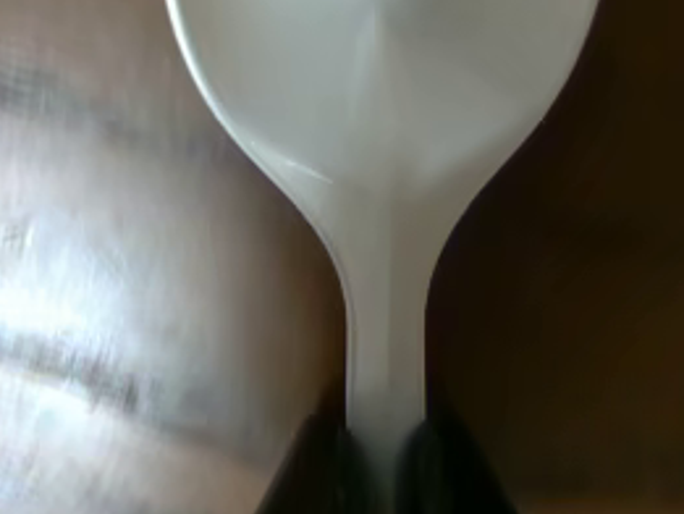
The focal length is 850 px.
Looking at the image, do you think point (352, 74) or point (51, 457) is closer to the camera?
point (352, 74)

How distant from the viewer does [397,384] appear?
0.097 meters

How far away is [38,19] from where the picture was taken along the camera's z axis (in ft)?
0.272

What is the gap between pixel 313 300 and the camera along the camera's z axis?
3.71 inches

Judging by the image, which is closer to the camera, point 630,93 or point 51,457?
point 630,93

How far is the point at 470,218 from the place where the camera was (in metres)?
0.089

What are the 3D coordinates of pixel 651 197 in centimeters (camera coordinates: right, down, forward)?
(3.2, -0.6, 8.7)

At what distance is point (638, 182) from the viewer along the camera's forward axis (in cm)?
8.7

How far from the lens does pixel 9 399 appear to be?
10.1 cm

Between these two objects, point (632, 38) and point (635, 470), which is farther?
point (635, 470)

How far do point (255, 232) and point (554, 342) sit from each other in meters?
0.035

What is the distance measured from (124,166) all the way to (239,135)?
0.045ft

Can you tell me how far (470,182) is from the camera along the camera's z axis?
87mm

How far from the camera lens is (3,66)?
0.085 meters

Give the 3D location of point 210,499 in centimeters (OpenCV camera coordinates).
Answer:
(-1.6, 2.9, 10.6)

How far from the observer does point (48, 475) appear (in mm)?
105

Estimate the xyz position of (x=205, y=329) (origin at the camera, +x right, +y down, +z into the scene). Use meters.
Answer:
(-0.015, 0.008, 0.096)

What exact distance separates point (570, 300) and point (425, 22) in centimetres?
3.5

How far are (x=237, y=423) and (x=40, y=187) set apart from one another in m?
0.035

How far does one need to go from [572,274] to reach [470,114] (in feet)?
0.071
